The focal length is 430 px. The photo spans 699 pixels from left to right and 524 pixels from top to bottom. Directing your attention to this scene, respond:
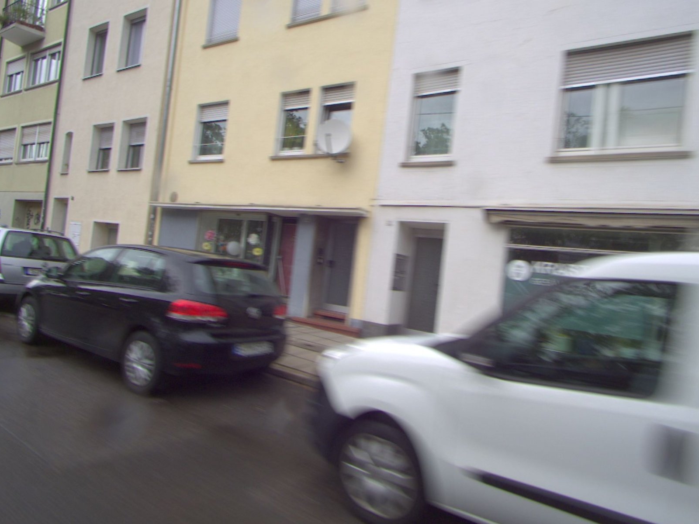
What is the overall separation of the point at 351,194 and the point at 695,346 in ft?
24.9

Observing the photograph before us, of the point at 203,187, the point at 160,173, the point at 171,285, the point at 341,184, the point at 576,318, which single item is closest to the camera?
the point at 576,318

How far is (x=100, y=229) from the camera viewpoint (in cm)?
1435

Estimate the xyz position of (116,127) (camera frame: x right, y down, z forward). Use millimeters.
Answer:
(-7238, -4026, 13921)

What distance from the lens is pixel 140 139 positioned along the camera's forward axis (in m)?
13.6

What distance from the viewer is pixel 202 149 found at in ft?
40.4

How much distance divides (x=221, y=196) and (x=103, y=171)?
18.0 ft

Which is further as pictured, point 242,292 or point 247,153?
point 247,153

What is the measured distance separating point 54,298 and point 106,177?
9.97 meters

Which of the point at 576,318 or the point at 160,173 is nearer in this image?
the point at 576,318

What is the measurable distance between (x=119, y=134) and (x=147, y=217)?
3.13 metres

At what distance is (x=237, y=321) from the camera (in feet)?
15.0

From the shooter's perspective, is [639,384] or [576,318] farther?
[639,384]

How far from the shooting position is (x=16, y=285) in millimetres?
7382

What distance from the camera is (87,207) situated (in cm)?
1451

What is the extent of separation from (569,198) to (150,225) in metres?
10.9

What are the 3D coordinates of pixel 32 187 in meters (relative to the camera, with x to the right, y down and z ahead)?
(-12.11, -2.74, 17.24)

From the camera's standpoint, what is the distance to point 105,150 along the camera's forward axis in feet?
49.5

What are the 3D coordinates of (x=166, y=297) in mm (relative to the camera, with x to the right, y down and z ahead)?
(-1834, 345, 4419)

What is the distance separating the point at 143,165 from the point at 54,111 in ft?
22.2

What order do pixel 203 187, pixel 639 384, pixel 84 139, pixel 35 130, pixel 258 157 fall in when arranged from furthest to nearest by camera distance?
pixel 35 130, pixel 84 139, pixel 203 187, pixel 258 157, pixel 639 384

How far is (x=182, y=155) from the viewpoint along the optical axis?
40.1 feet

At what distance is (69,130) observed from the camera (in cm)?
1565
